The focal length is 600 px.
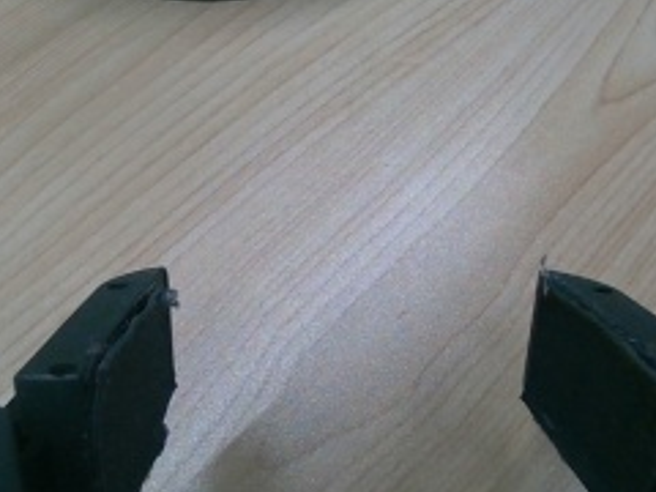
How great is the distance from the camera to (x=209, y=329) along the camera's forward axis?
0.431ft

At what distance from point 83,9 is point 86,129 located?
6.3 centimetres

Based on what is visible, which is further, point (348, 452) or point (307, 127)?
point (307, 127)

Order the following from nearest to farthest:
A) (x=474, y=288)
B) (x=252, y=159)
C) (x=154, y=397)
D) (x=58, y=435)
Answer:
(x=58, y=435)
(x=154, y=397)
(x=474, y=288)
(x=252, y=159)

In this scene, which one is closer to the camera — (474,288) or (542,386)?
(542,386)

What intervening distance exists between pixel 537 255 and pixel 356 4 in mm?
107

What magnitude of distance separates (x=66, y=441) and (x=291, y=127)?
117 mm

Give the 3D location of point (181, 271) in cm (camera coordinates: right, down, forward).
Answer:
(-3.5, 0.6, 14.1)

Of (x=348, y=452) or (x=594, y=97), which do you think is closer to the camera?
(x=348, y=452)

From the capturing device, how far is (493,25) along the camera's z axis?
186mm

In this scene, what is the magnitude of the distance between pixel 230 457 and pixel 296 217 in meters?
0.061

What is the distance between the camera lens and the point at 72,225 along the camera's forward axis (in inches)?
5.95

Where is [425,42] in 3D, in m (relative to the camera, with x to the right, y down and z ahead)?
(0.029, -0.061, 0.184)

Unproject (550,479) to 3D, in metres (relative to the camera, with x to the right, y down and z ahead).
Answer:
(0.041, 0.043, 0.109)

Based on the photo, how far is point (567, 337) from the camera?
0.088 m

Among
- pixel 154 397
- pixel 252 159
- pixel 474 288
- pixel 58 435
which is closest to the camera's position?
pixel 58 435

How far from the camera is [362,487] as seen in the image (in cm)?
11.0

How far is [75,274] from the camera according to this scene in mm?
142

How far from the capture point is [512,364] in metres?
0.123

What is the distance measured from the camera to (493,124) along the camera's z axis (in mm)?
162

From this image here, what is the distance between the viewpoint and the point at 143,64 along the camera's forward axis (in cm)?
18.7

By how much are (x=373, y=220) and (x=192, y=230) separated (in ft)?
0.147

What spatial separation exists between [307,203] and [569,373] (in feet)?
0.265
